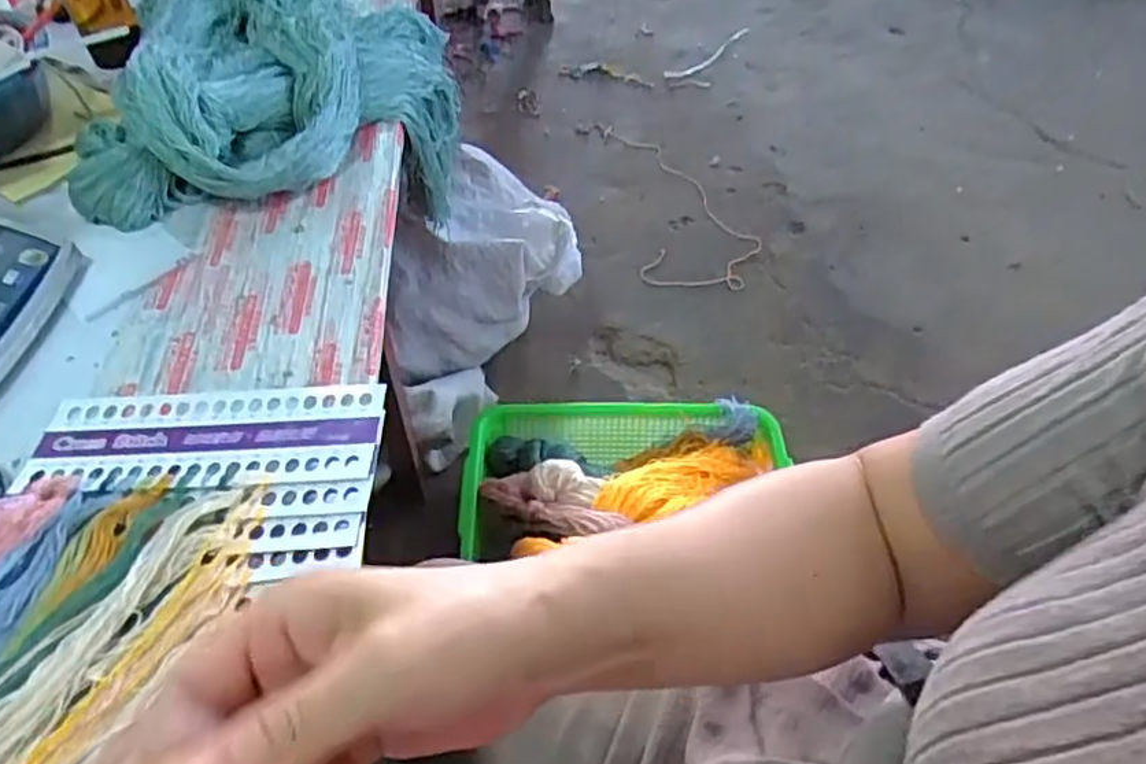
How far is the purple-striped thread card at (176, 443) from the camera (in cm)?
54.2
